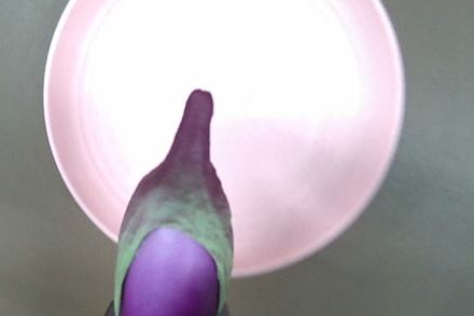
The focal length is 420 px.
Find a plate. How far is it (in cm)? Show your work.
Position in the image: (249, 12)
Edges: (54, 36), (396, 140)
Size in pixels = √((396 − 54)² + (140 − 36)²) = 357 px
True size ≈ 20.1 cm
Distance = focal length × true size / size in pixels = 420 × 20.1 / 357 = 23.6 cm
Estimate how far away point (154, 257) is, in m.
0.123
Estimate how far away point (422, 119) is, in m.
0.256
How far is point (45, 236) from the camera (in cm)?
28.2
